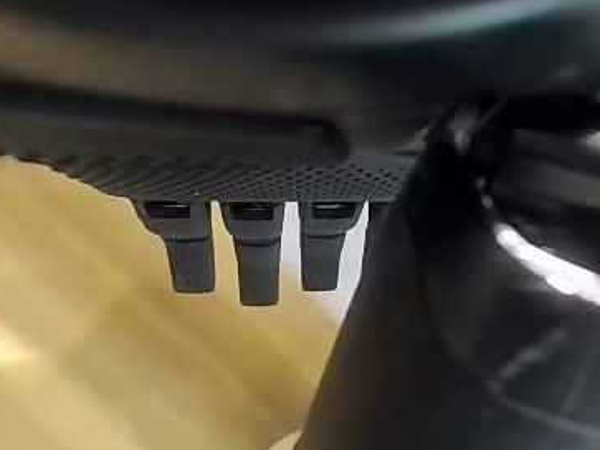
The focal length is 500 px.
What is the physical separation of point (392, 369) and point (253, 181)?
45 mm

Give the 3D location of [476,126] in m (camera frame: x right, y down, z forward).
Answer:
(0.021, -0.012, 0.061)

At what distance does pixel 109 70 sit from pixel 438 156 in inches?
1.54

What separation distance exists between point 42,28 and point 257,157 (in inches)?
1.13

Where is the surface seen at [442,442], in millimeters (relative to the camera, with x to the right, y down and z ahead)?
(17, 25, 57)

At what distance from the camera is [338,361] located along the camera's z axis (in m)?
0.073

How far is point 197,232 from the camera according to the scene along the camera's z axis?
0.165 m

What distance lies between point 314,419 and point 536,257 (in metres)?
0.045

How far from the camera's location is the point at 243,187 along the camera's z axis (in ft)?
0.320

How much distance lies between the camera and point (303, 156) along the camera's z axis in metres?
0.070

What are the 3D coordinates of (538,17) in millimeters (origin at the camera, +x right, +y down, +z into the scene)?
(23, -20, 50)

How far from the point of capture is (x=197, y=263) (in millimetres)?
186

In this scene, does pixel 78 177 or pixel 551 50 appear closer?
pixel 551 50

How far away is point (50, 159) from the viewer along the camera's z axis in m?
0.076

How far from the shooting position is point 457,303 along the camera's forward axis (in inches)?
2.16

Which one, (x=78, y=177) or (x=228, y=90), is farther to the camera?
(x=78, y=177)

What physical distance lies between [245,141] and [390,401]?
0.038 m

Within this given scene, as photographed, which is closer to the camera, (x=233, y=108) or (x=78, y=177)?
(x=233, y=108)

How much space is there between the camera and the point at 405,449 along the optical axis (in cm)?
6.0

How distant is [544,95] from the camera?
0.186 ft

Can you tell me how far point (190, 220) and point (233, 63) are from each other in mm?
103
